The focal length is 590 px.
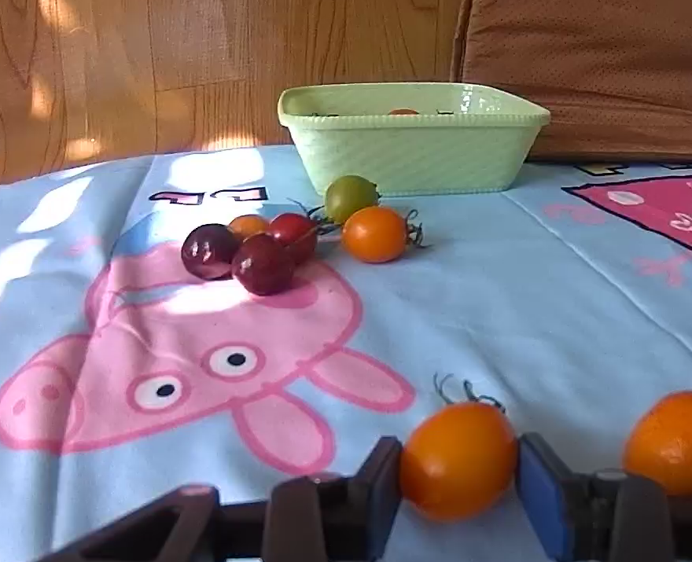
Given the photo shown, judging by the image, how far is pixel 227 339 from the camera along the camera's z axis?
0.229 meters

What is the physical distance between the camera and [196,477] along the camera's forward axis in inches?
6.49

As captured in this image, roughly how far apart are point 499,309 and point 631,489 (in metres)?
0.155

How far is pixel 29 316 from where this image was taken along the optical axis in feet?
0.818

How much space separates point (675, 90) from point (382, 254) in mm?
511

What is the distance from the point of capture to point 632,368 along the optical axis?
201 millimetres

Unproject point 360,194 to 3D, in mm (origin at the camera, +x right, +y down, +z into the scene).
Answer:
(7, -46, 309)

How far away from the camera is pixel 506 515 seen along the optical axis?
150mm

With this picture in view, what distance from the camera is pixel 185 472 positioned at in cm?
16.7

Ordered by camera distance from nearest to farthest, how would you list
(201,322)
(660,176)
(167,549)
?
(167,549), (201,322), (660,176)

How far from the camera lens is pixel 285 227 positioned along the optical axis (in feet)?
0.898

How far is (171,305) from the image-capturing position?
0.831ft

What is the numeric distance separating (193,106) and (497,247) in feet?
1.135

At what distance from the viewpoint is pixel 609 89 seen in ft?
1.839

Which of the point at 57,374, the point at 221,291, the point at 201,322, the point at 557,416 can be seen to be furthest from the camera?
the point at 221,291

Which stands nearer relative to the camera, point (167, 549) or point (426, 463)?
point (167, 549)

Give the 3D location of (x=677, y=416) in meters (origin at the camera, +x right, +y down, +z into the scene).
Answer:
(0.087, 0.036, 0.135)

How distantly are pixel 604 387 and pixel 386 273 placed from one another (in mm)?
117

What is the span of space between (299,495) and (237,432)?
90mm

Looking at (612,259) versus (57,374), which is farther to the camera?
(612,259)

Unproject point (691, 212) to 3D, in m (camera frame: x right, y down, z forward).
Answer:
(0.228, -0.049, 0.341)

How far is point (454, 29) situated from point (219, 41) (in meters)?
0.222

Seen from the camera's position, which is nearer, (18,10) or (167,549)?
(167,549)
